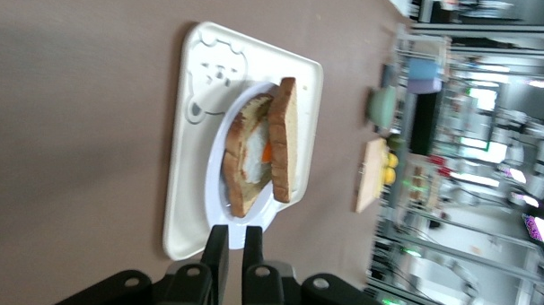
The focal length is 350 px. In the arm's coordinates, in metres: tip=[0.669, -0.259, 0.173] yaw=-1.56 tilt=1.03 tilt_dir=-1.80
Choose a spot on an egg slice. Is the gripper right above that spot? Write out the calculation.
Egg slice: pixel (250, 152)
Spot straight below the gripper: (38, 178)
Offset right in the image ≈ 0.206 m
Offset up in the image ≈ -0.040 m (measured parallel to the ground, though from here the point appears above the landing spot)
Image right, in the arm's axes = (cos(yaw), sin(yaw)) = (cos(-1.56), sin(-1.56)) = (0.011, -1.000)
Image up, in the arm's axes = (-sin(yaw), cos(yaw)) = (1.000, 0.011)
Move = offset right × image right + offset up × image up = 0.206 × (0.011, -1.000) + (-0.040) × (1.000, 0.011) = (-0.038, -0.206) m
Goal = tip + move = (0.669, -0.259) + (-0.038, -0.206) = (0.631, -0.465) m
Length of the move = √((-0.038)² + (-0.206)²) = 0.209 m
Lined up (within 0.02 m)? 0.209 ≥ 0.02, so no
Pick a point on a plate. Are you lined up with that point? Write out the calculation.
Plate: pixel (214, 193)
Spot straight below the gripper: (38, 178)
Offset right in the image ≈ 0.161 m
Offset up in the image ≈ -0.078 m
Image right, in the arm's axes = (cos(yaw), sin(yaw)) = (cos(-1.56), sin(-1.56)) = (0.011, -1.000)
Image up, in the arm's axes = (-sin(yaw), cos(yaw)) = (1.000, 0.011)
Move = offset right × image right + offset up × image up = 0.161 × (0.011, -1.000) + (-0.078) × (1.000, 0.011) = (-0.076, -0.162) m
Goal = tip + move = (0.669, -0.259) + (-0.076, -0.162) = (0.593, -0.421) m
Length of the move = √((-0.076)² + (-0.162)²) = 0.179 m
Lined up (within 0.02 m)? 0.179 ≥ 0.02, so no
